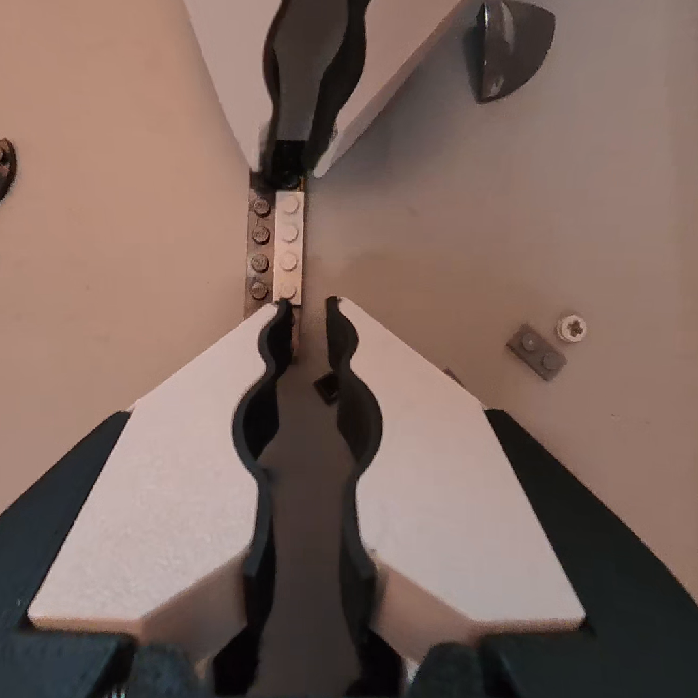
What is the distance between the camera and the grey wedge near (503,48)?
6.5in

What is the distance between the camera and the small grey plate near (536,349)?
6.4in

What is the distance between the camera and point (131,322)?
6.1in

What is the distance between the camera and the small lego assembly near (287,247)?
6.2in

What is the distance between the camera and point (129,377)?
6.1in

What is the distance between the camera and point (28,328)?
6.0in

